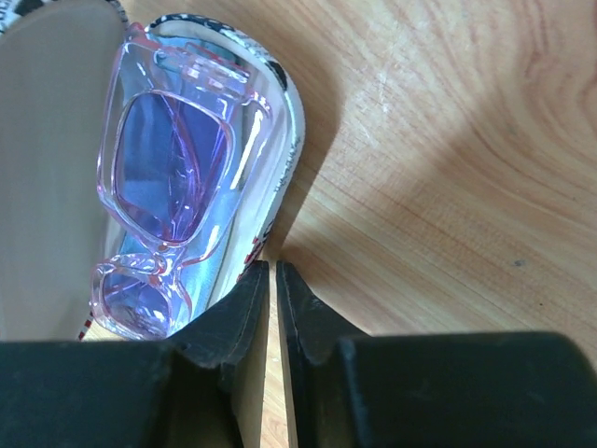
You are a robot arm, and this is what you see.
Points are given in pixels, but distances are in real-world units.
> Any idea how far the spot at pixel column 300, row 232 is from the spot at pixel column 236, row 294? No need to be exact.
42 millimeters
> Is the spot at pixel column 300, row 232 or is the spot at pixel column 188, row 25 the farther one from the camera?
the spot at pixel column 300, row 232
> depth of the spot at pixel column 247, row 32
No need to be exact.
119 millimeters
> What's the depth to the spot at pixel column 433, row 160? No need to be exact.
108 millimeters
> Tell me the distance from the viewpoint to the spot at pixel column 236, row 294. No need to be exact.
105 millimeters
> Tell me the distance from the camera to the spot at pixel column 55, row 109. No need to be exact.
101 millimeters
